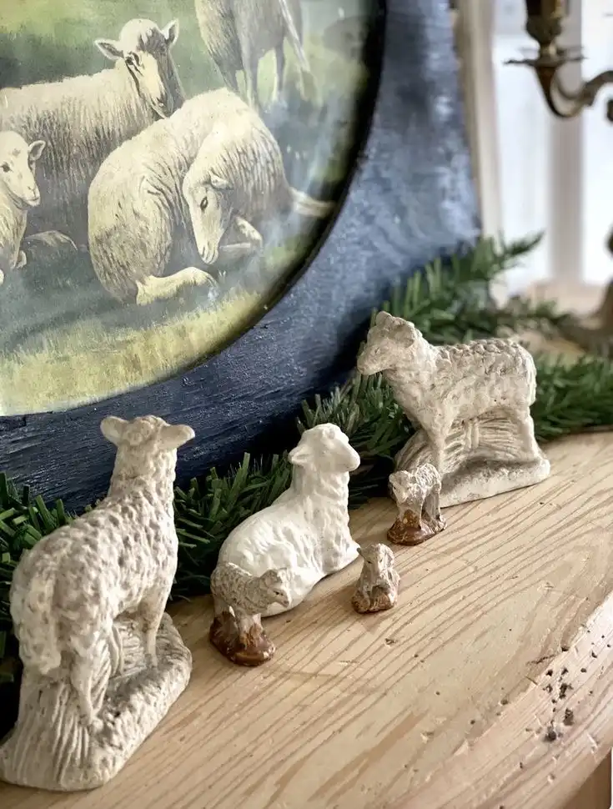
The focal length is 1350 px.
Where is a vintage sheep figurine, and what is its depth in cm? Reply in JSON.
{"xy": [103, 561], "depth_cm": 41.7}
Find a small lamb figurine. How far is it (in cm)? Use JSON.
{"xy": [244, 611], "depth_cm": 46.5}
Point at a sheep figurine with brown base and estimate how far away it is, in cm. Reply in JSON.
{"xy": [376, 580], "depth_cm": 48.3}
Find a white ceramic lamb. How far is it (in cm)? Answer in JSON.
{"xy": [303, 519], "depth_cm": 49.3}
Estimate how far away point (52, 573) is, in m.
0.41
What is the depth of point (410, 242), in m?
0.63
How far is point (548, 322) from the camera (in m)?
0.69
